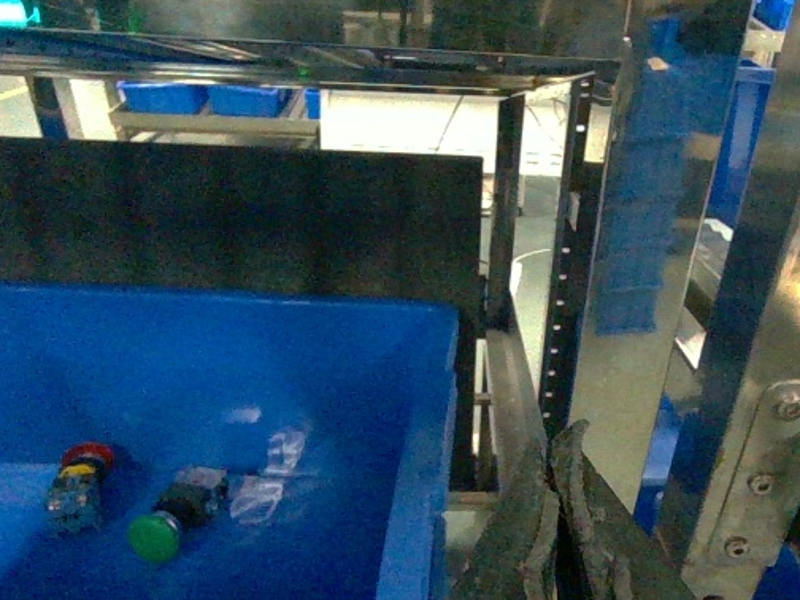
Would a ruler show the green button as wider than 0.02 metres? Reply YES or NO. Answer: YES
If I'm looking through this camera, how far away is the green button? Answer: Estimated at 0.446 metres.
